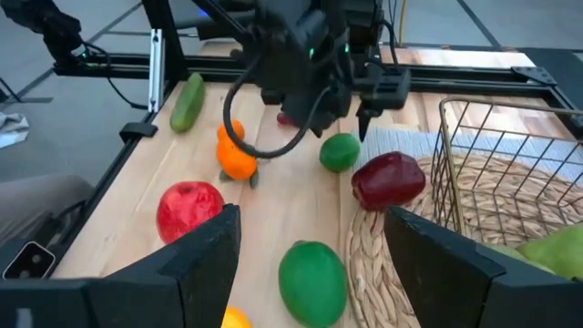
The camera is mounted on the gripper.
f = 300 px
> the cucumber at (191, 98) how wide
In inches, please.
Maybe 1.7 in.
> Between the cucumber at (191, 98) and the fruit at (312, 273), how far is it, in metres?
Somewhere around 0.389 m.
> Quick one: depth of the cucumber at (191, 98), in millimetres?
That's 528 mm.
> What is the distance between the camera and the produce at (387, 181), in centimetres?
Maybe 34.7 cm.
